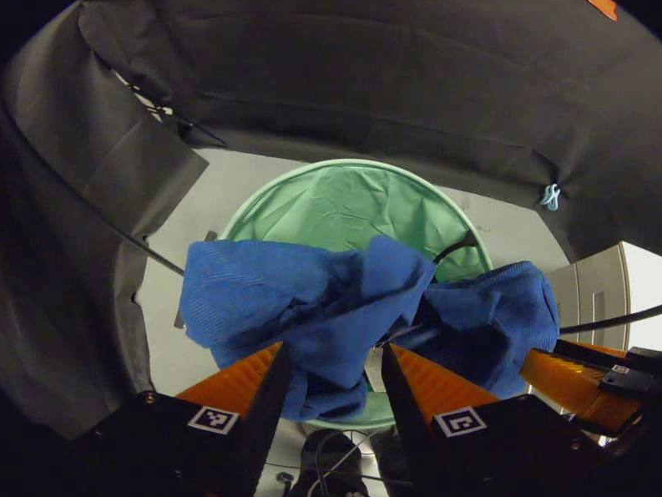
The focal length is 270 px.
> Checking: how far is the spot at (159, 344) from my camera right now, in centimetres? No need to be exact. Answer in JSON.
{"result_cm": 63}
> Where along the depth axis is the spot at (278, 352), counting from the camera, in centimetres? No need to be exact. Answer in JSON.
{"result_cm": 14}
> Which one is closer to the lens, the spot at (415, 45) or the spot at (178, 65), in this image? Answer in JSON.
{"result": "spot at (415, 45)"}
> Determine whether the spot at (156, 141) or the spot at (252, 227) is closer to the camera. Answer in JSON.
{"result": "spot at (252, 227)"}
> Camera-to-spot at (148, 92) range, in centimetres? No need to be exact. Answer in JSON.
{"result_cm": 54}
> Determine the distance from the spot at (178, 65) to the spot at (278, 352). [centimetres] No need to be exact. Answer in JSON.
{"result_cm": 86}
